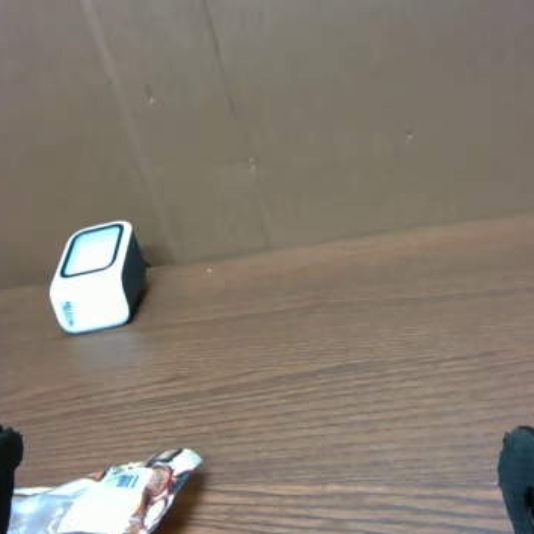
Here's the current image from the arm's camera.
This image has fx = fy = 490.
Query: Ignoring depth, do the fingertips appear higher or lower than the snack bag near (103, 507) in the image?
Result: Higher.
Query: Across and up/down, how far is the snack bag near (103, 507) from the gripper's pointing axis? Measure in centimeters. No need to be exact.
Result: 10 cm left; 18 cm down.
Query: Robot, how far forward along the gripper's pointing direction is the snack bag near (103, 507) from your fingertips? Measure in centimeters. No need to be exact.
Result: 13 cm.
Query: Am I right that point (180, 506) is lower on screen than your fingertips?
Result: Yes.
